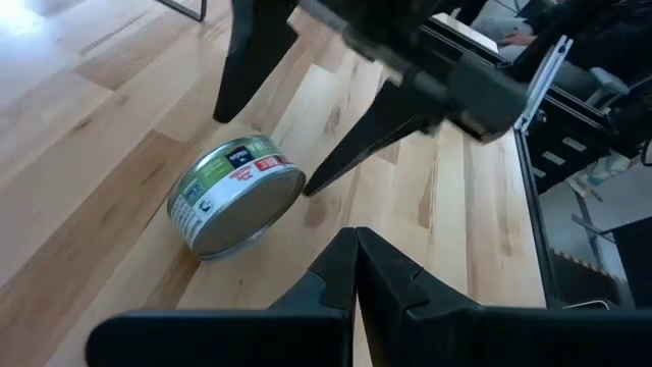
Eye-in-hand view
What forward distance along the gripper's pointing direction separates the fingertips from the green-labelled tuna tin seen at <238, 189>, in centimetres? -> roughly 6.8 centimetres
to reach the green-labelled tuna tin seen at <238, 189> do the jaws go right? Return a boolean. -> false
